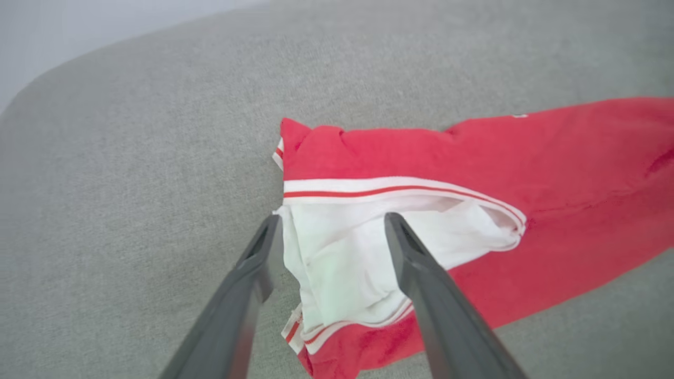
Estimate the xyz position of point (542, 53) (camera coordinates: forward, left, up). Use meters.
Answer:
(0.250, -0.206, 0.126)

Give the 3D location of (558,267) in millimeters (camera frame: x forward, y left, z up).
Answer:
(176, -157, -61)

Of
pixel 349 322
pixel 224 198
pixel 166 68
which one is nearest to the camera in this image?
pixel 349 322

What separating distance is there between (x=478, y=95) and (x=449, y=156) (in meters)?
0.09

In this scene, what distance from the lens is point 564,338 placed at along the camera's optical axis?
0.591 feet

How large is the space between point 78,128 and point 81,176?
0.207ft

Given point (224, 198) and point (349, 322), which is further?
point (224, 198)

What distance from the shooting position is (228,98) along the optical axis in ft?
0.83

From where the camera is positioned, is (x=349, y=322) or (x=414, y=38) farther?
(x=414, y=38)

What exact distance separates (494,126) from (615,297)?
161mm

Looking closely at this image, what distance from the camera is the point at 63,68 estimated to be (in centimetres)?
30.0

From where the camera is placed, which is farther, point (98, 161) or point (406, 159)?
point (98, 161)

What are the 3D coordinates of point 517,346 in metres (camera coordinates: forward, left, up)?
(0.180, -0.131, -0.120)

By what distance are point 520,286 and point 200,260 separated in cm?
23.5

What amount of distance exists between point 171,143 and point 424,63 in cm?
25.2

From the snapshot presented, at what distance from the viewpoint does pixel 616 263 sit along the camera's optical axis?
18.2 cm

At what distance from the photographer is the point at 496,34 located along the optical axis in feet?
0.86

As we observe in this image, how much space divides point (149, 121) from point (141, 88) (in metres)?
0.05

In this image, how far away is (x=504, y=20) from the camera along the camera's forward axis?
0.27 meters

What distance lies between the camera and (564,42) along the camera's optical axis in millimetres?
255

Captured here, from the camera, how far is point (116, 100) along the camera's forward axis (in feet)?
0.87

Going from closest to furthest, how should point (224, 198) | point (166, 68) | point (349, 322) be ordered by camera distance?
point (349, 322)
point (224, 198)
point (166, 68)

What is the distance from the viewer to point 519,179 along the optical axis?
185mm
